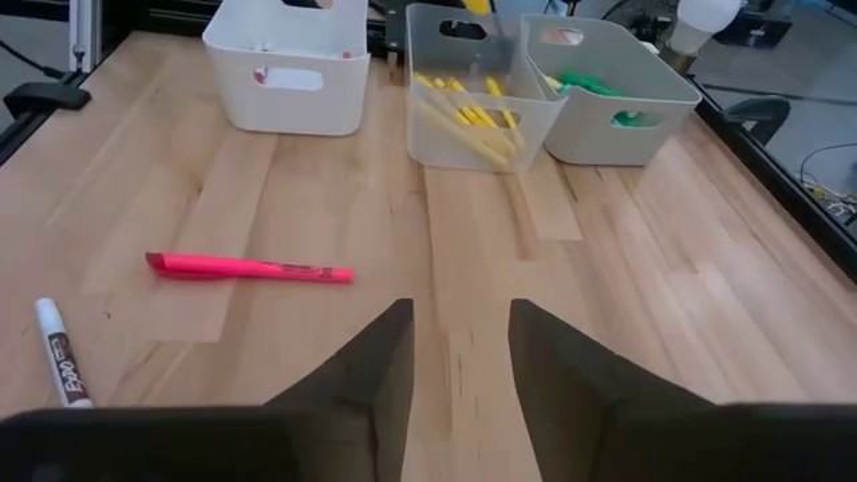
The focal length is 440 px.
Operator: How much more must the gripper move forward for its fingers to be level with the slim white marker near x=63, y=366? Use cm.
Robot: 9.7 centimeters
Operator: Check the wrist cam and decide if the hand goes up or down to aim at the slim white marker near x=63, y=366.
Robot: down
Operator: How far must I translate sideways so my jaws align with the slim white marker near x=63, y=366? Use cm.
Robot: left by 20.4 centimeters
